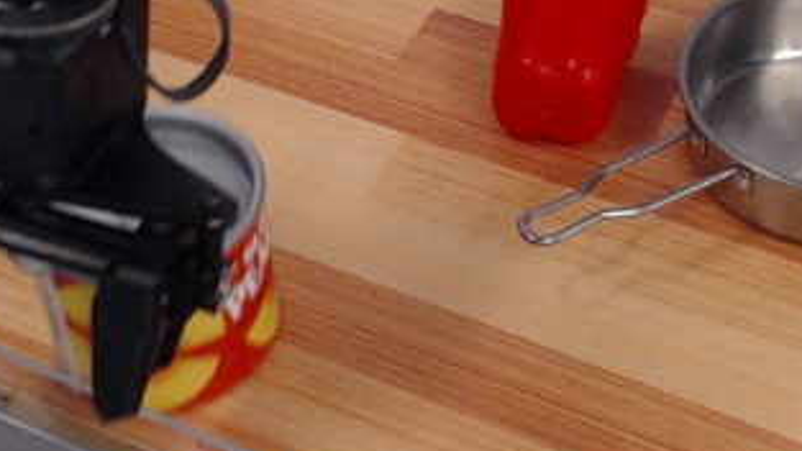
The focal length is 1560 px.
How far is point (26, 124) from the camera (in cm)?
33.6
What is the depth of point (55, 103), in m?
0.331
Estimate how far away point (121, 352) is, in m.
0.361
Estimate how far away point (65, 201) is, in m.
0.346
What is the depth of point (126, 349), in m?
0.360
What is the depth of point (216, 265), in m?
0.355
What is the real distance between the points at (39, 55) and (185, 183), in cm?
4.7
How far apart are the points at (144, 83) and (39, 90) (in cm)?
4.6
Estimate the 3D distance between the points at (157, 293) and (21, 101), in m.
0.052
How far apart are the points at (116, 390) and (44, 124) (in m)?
0.072
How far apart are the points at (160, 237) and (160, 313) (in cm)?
1.7
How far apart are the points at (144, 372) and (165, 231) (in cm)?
3.5
